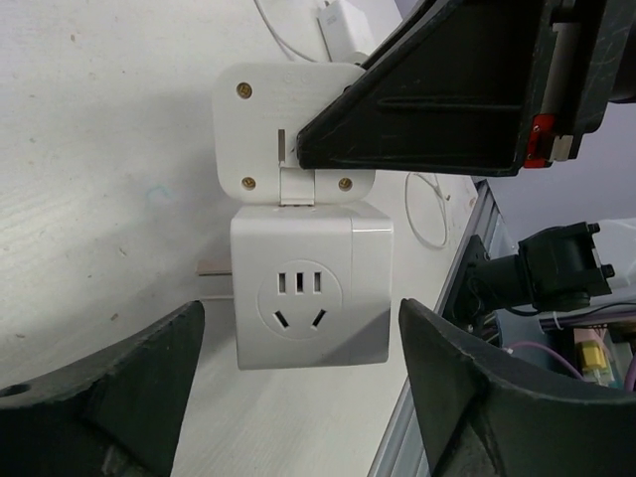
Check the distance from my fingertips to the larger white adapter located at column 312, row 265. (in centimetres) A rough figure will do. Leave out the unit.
2
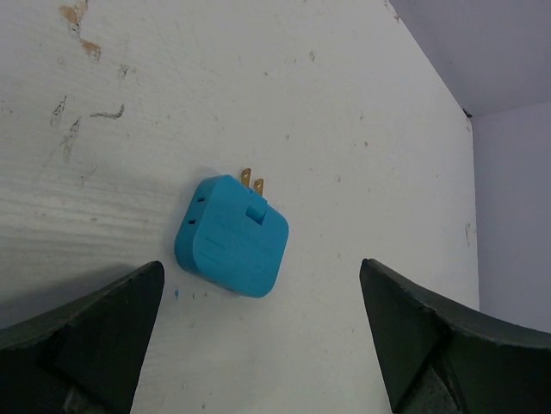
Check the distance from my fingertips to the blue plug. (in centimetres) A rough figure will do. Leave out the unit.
3
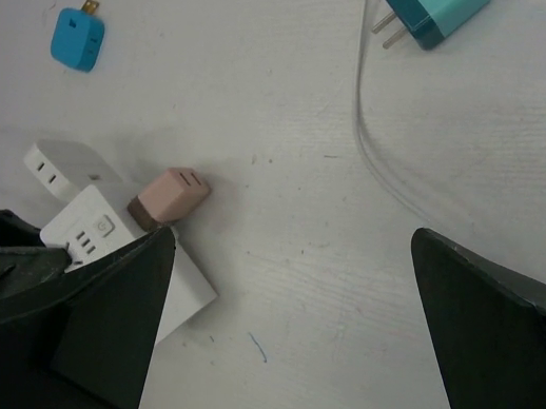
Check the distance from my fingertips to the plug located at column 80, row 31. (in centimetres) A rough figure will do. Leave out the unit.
38
